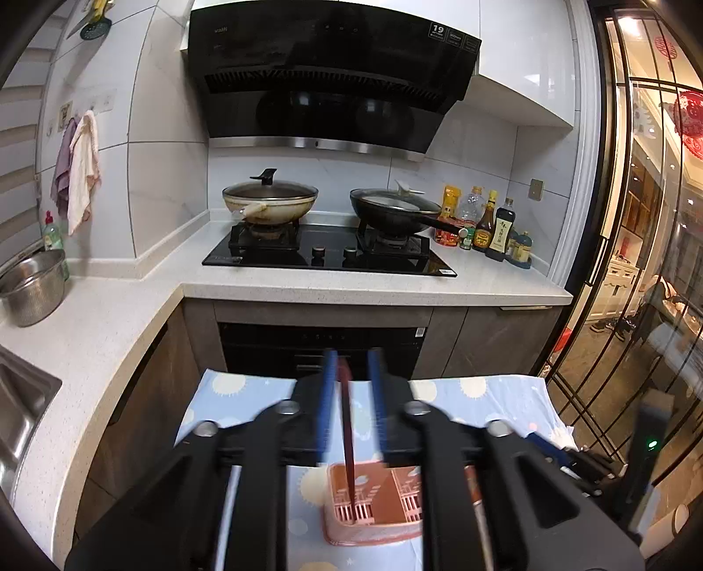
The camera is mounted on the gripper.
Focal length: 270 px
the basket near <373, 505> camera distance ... 22.8 cm.
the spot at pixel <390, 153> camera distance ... 99.8 cm.
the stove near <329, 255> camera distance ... 82.0 cm.
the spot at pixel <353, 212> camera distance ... 115.0 cm.
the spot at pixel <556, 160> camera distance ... 81.9 cm.
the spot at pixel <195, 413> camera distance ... 33.8 cm.
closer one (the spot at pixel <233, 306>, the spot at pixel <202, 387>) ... The spot at pixel <202, 387>.
